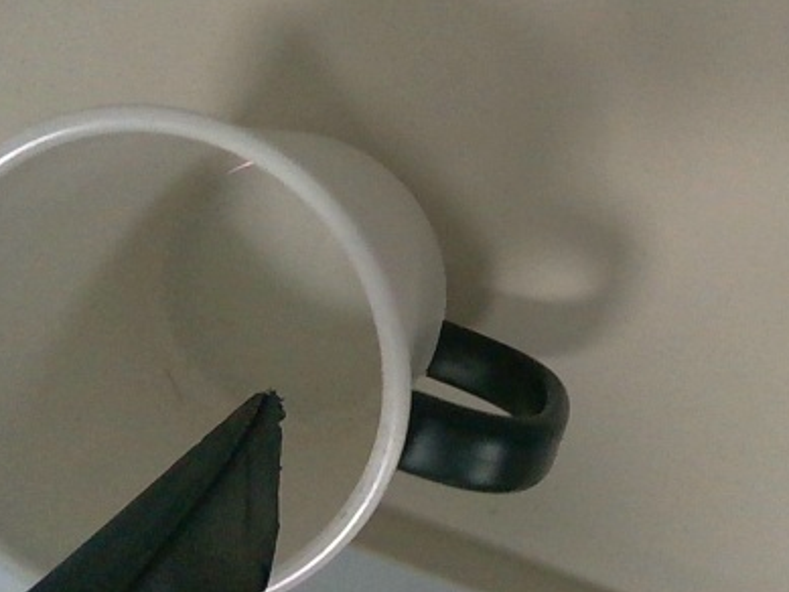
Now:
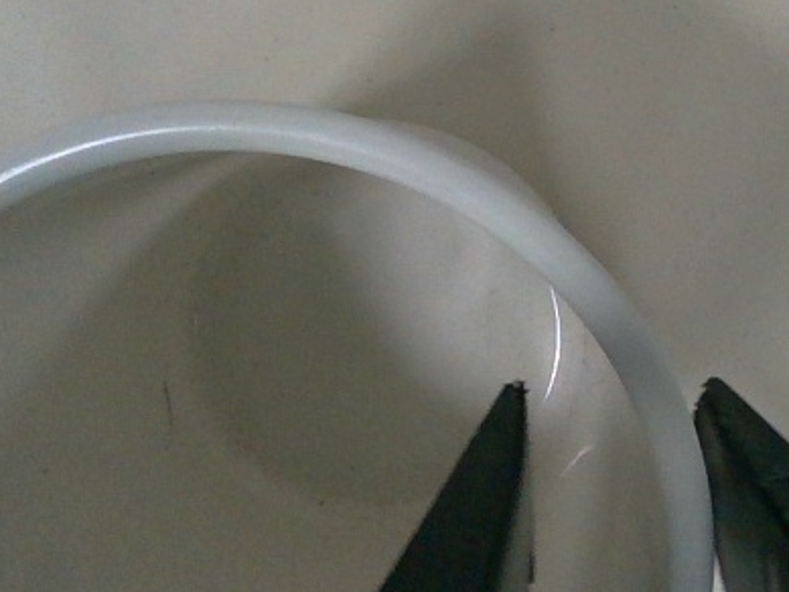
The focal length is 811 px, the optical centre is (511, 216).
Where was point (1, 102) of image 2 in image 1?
[247, 228]
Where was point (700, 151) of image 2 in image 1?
[740, 76]
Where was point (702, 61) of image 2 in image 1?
[717, 13]
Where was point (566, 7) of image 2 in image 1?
[607, 13]
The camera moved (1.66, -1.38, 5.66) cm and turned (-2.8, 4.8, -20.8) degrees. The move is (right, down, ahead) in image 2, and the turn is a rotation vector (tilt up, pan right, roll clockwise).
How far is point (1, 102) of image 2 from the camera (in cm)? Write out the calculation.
In image 1: (247, 228)
Lens distortion: small
Corrected for the turn = (247, 228) rotated by (2.8, -4.8, 20.8) degrees = (191, 79)
Parallax in x = 191 - 1 = 190 px
Pixels from centre = 191 - 511 = -320 px
Depth = (focal length · move right - pixels from centre · move ahead) / parallax = (811 · 1.66 - (-320) · 5.66) / 190 = (1346.26 - (-1811.2)) / 190 = 3157.46 / 190 = 16.6 cm
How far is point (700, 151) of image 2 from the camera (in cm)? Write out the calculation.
In image 1: (740, 76)
Lens distortion: small
Corrected for the turn = (740, 76) rotated by (2.8, -4.8, 20.8) degrees = (712, 117)
Parallax in y = 117 - 151 = -34 px
Pixels from centre = 117 - 216 = -99 px
Depth = (focal length · move down - pixels from centre · move ahead) / parallax = (811 · (-1.38) - (-99) · 5.66) / (-34) = (-1119.18 - (-560.34)) / (-34) = -558.84 / (-34) = 16.4 cm
